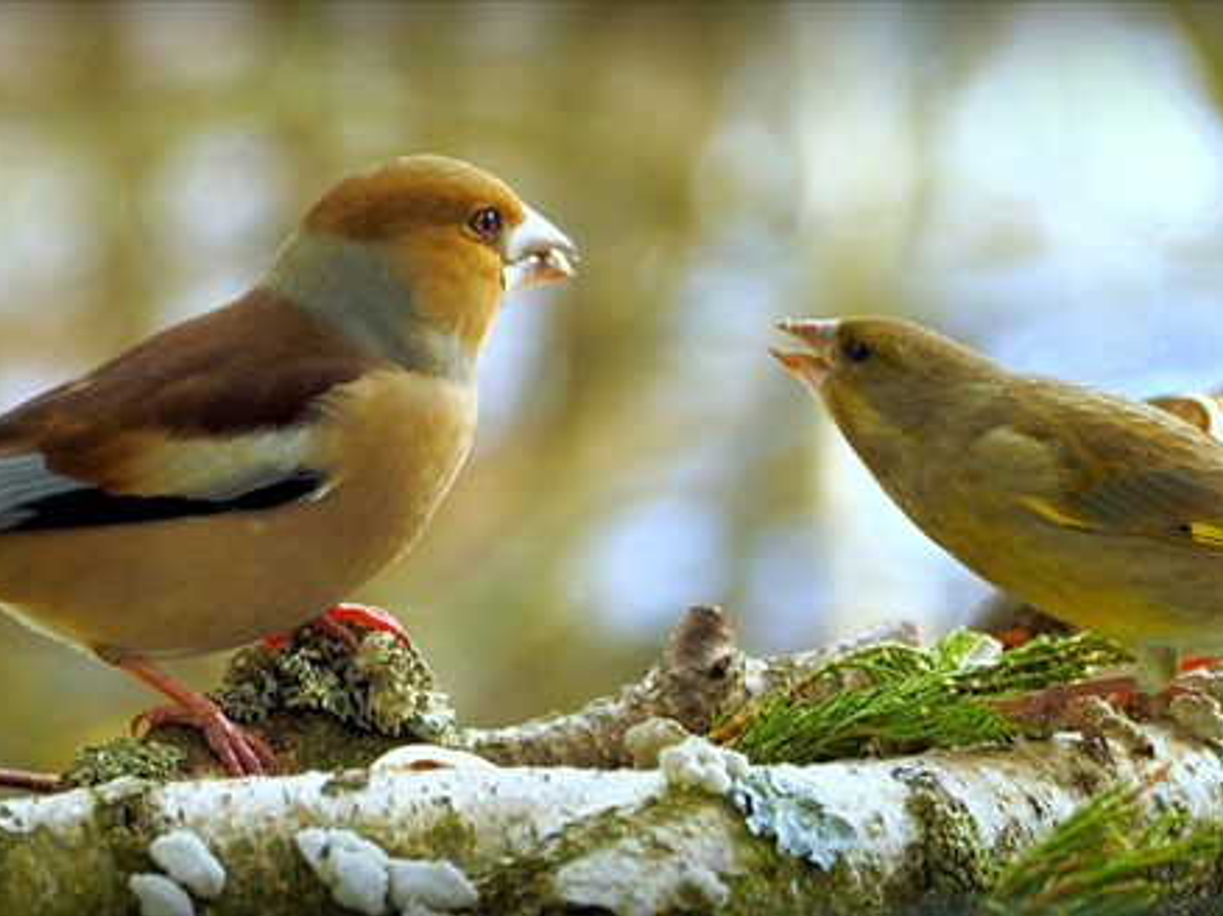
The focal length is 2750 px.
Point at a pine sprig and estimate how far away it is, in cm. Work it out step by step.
Location: (911, 699)
Endpoints: (716, 738), (1121, 652)
Size in the image = sqrt((1121 - 716)^2 + (738 - 652)^2) = 414 px
True size ≈ 7.3 cm
Distance = focal length * true size / size in the image = 2750 * 7.3 / 414 = 48.5 cm
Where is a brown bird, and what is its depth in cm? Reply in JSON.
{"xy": [216, 451], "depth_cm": 49.0}
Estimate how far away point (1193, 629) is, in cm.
50.2
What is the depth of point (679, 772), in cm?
41.8
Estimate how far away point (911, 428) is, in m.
0.523
